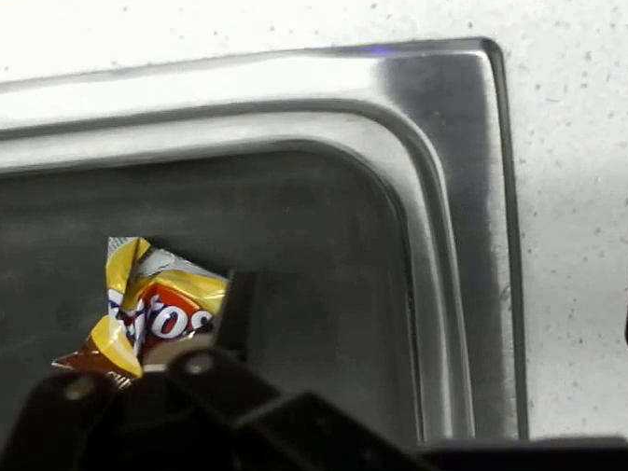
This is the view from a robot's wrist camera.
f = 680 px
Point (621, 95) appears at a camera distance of 29.4 cm.
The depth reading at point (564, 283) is 31.8 cm.
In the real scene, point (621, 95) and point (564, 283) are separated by 8.8 cm, point to point.
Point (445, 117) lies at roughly 29.8 cm from the camera.
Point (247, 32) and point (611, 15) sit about 15.6 cm from each other.
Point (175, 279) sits 41.8 cm from the camera.
